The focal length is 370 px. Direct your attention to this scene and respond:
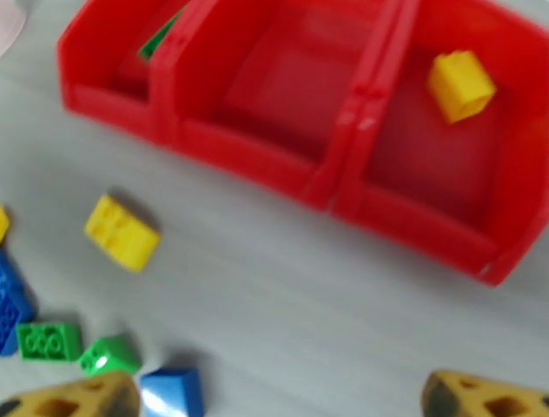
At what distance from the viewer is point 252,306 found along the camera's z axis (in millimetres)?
240

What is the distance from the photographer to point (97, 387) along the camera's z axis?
7.6cm

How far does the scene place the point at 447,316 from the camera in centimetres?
21.8

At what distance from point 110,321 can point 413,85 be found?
0.974 feet

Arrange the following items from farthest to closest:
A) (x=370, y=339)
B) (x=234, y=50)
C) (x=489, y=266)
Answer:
(x=234, y=50) → (x=370, y=339) → (x=489, y=266)

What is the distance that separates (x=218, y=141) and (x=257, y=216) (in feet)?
0.201

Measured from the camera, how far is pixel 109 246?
244mm

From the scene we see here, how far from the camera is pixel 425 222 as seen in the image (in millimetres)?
192

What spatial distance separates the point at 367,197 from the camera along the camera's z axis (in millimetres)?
199

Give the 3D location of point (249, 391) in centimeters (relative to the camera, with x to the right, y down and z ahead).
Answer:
(-1.8, 12.5, 22.7)

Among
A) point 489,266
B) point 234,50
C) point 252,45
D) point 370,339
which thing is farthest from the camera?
point 252,45

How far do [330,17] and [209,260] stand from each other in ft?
0.726

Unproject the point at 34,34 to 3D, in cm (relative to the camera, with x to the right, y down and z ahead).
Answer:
(-32.0, -23.2, 35.2)

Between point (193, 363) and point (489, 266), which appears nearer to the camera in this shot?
point (489, 266)

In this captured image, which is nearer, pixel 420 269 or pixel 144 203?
pixel 420 269

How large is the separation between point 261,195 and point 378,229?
87 mm

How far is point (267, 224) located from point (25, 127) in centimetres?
29.0

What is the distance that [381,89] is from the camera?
174 millimetres

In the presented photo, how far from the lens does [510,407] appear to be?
64 mm

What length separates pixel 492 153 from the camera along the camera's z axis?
9.26 inches

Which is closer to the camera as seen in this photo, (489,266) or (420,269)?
(489,266)

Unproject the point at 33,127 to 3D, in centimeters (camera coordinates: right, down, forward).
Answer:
(-25.5, -8.7, 31.0)

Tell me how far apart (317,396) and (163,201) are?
7.03 inches
